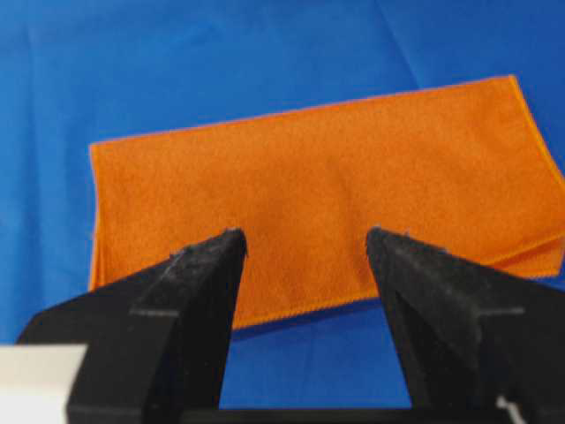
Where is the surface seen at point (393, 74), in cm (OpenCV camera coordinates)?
(8.5, -10.8, 42.5)

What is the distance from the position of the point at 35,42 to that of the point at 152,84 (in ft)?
0.371

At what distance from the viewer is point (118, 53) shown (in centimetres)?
45.2

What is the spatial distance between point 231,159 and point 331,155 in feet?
0.215

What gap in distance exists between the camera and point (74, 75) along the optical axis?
0.442 metres

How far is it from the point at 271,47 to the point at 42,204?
20.7 cm

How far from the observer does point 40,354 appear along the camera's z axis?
7.7 cm

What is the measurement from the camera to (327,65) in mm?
434

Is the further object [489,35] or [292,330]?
[489,35]

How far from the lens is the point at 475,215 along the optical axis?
34.9 cm

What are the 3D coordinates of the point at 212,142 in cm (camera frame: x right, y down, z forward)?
(-4.4, -5.1, 37.8)

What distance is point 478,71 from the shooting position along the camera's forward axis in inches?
16.65

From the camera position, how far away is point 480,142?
0.378 m

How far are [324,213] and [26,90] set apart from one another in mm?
253

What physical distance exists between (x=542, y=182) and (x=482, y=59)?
12.1 centimetres

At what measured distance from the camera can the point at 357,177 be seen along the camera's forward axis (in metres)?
0.371

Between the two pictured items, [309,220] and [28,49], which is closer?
[309,220]

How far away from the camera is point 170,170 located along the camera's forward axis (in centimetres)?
36.9

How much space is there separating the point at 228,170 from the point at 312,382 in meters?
0.143

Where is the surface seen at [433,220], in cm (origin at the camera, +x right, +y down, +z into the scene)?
(9.3, 0.0, 34.8)
